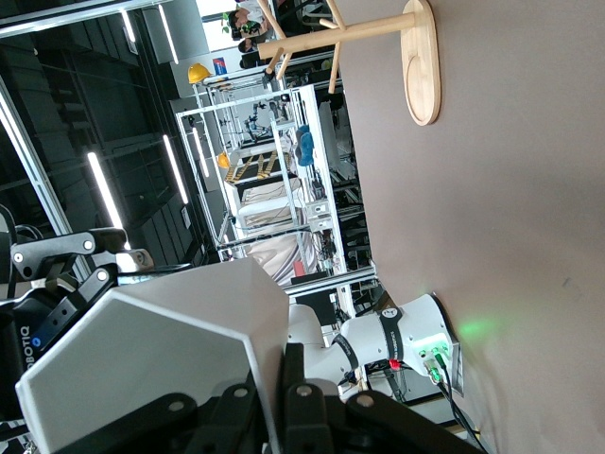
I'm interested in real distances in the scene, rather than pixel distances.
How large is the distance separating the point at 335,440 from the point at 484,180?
562 mm

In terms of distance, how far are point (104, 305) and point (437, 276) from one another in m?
0.864

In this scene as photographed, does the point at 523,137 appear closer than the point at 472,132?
Yes

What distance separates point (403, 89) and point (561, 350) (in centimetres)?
59.9

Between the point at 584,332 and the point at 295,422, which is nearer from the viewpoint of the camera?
the point at 295,422

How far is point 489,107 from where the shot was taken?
0.517m

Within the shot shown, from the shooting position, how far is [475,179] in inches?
23.81

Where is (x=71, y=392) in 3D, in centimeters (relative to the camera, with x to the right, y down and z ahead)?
(-8.6, 6.1, 13.4)

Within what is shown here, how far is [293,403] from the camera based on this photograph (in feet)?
0.365

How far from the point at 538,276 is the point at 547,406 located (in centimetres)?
21.4

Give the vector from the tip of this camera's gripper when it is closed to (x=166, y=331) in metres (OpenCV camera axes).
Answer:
(-0.055, -0.011, 0.010)

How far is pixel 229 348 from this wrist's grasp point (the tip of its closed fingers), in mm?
41

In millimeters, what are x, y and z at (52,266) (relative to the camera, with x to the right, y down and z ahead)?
(-166, 25, 238)

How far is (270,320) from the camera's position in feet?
0.505

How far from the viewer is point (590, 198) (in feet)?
1.249

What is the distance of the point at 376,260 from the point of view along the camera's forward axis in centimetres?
158.8

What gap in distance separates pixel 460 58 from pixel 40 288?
23.79 inches

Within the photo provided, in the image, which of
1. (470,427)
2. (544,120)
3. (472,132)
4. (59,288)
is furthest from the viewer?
(470,427)

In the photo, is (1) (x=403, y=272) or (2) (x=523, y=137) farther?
(1) (x=403, y=272)

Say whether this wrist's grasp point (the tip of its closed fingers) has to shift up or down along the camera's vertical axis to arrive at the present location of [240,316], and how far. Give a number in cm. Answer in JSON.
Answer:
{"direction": "up", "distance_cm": 2.8}

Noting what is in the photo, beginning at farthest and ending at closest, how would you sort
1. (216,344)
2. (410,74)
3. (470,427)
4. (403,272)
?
(403,272), (470,427), (410,74), (216,344)

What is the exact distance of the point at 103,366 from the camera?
14.4 centimetres

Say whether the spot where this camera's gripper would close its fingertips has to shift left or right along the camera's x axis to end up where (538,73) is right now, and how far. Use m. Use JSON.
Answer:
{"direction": "right", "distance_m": 0.276}

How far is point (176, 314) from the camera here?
0.122 metres

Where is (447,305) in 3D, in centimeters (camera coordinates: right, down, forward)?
(33.9, 18.2, 86.5)

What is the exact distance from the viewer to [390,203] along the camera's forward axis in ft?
3.769

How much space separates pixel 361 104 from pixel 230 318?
119.8 centimetres
